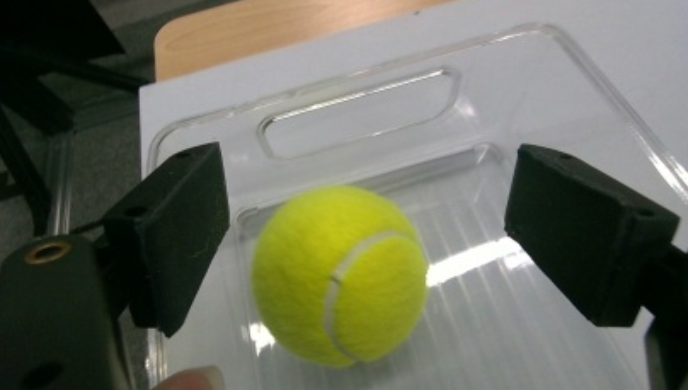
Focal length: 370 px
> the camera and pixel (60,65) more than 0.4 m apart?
yep
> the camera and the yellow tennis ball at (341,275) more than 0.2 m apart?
nope
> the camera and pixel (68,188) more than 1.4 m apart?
nope
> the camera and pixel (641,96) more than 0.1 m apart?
yep
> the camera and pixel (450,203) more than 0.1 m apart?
yep
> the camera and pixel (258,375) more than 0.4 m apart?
nope
